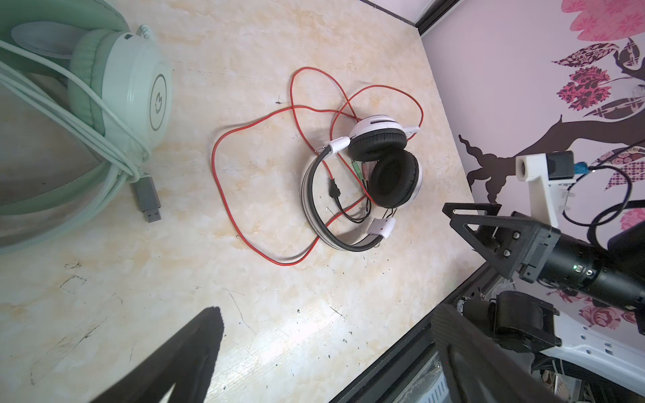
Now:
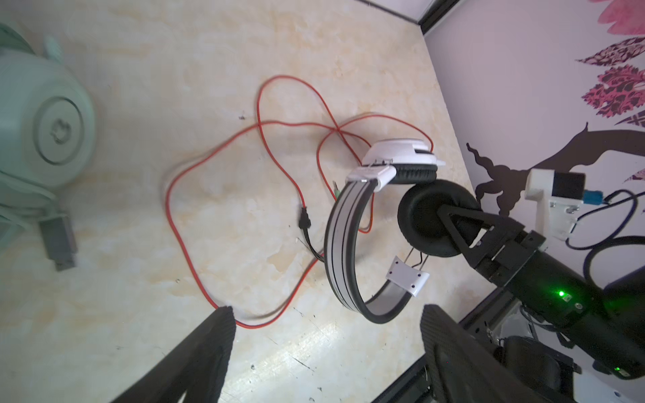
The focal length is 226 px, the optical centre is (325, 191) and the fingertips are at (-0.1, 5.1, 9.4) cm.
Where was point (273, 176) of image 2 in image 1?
[305, 154]
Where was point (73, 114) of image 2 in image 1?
[163, 89]
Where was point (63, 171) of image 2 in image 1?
[156, 136]
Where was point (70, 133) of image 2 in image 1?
[161, 105]
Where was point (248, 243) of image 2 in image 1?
[289, 209]
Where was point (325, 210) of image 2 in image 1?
[348, 185]
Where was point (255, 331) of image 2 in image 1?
[299, 281]
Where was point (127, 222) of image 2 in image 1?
[195, 185]
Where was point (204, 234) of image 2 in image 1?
[255, 199]
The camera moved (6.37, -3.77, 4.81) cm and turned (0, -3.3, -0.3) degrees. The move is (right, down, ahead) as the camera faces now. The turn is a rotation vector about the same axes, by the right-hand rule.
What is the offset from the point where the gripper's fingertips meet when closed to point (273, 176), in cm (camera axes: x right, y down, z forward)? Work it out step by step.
Same point in image 1: (305, 154)
Lens distortion: small
Corrected for the turn = (305, 154) rotated by (0, 3.3, 0.3) degrees = (318, 154)
Disparity in x = 318 - 273 = 45 px
Pixels from centre = 318 - 325 = -7 px
Depth = (focal length * move right - pixels from centre * move ahead) / disparity = (226 * 6.37 - (-7) * 4.81) / 45 = (1439.62 - (-33.67)) / 45 = 1473.29 / 45 = 32.7 cm
Right of the camera: about -7.6 cm
Down from the camera: about -2.0 cm
Offset = (right, down, depth) - fingertips = (-7.6, -2.0, 32.7) - (-0.1, 5.1, 9.4) = (-7.5, -7.1, 23.3) cm
If I closed now, would that point be between the fingertips? no
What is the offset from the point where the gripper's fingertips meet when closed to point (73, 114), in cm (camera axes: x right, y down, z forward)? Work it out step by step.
Same point in image 1: (163, 89)
Lens distortion: small
Corrected for the turn = (163, 89) rotated by (0, 3.3, 0.3) degrees = (182, 92)
Disparity in x = 182 - 73 = 109 px
Pixels from centre = 182 - 325 = -143 px
Depth = (focal length * move right - pixels from centre * move ahead) / disparity = (226 * 6.37 - (-143) * 4.81) / 109 = (1439.62 - (-687.83)) / 109 = 2127.45 / 109 = 19.5 cm
Right of the camera: about -22.0 cm
Down from the camera: about -6.2 cm
Offset = (right, down, depth) - fingertips = (-22.0, -6.2, 19.5) - (-0.1, 5.1, 9.4) = (-21.9, -11.3, 10.1) cm
If I closed now, would that point be between the fingertips? no
